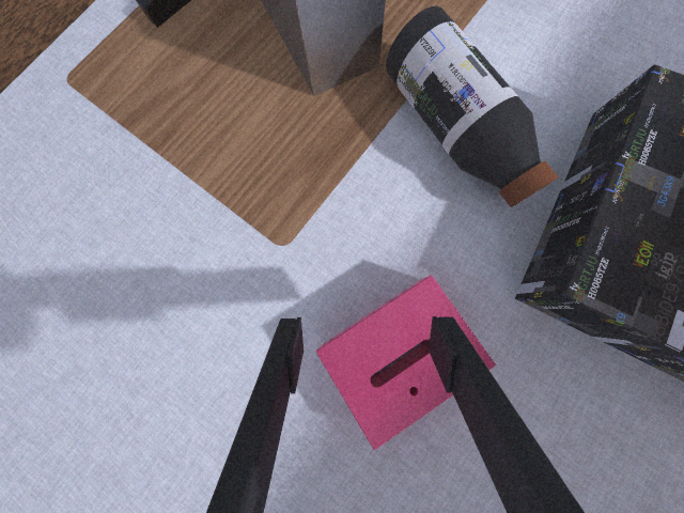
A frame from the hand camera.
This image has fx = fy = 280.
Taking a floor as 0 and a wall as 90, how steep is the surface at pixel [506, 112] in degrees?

4 deg

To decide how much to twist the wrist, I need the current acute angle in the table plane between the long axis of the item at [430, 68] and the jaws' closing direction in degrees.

59 deg

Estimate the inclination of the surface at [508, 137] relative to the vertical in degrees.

60 deg

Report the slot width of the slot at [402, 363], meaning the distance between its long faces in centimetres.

0.8 cm

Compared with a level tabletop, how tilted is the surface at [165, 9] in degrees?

90 deg

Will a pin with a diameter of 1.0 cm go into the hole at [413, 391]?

no

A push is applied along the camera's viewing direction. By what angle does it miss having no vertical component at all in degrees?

79 deg

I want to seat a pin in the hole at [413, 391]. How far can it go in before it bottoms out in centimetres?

0.9 cm

